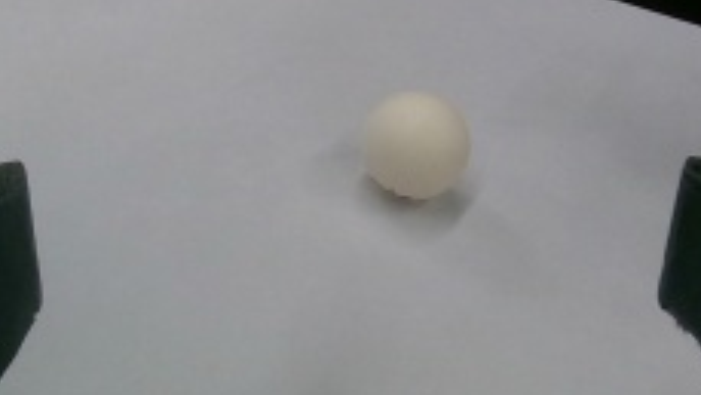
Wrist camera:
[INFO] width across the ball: 3.8cm
